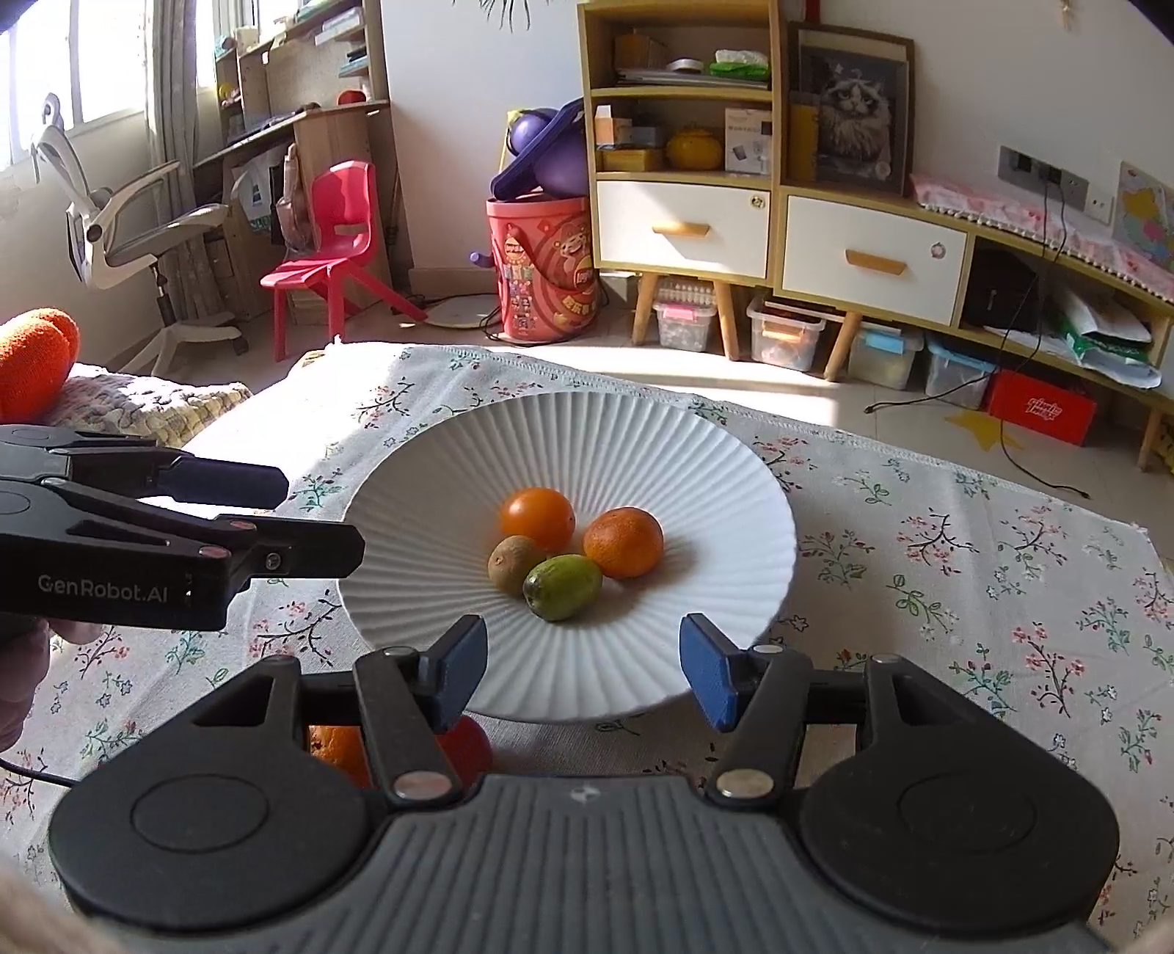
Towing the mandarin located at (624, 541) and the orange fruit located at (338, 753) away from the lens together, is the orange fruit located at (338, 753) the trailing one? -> Yes.
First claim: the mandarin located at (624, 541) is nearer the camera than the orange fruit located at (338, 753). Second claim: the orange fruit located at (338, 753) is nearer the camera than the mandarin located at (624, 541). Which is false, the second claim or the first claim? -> The first claim.
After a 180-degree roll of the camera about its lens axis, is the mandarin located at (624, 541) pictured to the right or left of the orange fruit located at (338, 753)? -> Left.
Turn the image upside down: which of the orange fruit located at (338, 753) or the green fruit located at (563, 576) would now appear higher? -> The orange fruit.
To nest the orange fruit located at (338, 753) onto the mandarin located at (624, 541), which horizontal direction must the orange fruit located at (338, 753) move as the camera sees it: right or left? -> Right.
